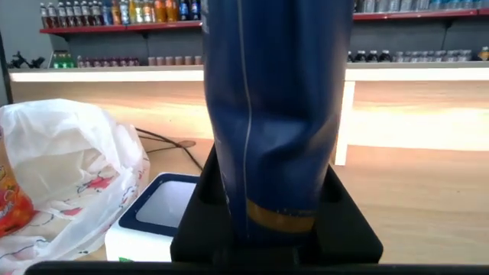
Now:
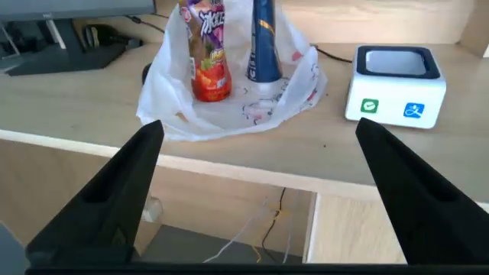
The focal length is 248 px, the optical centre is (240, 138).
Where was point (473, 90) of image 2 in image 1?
hidden
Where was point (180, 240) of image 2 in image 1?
out of view
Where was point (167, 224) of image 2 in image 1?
out of view
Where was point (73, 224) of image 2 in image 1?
on the gripper
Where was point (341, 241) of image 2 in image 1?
out of view
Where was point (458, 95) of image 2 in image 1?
hidden
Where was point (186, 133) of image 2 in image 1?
out of view
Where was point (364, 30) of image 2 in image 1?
hidden
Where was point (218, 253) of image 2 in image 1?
out of view
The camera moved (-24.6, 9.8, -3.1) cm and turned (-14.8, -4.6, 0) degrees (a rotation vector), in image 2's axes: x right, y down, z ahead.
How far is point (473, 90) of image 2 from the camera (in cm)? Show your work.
In image 1: hidden, so can't triangulate
Depth by eye ≈ 37.3 cm
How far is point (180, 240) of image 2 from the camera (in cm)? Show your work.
In image 1: out of view, so can't triangulate
Depth by eye ≈ 121.0 cm
